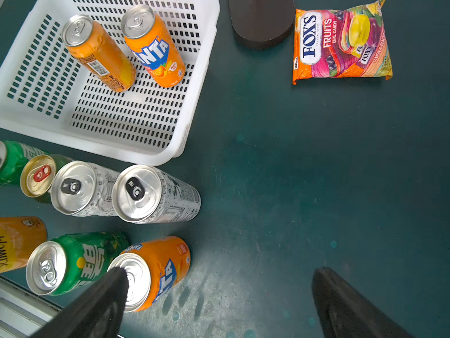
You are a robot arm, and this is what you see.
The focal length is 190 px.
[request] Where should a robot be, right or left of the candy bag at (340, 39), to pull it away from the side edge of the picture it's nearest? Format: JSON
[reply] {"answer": "left"}
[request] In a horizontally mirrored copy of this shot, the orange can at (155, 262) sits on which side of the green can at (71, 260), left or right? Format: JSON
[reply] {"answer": "left"}
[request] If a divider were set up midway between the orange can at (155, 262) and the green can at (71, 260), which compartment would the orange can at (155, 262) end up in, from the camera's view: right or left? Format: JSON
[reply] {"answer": "right"}
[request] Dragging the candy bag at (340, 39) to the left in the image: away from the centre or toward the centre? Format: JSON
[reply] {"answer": "toward the centre"}
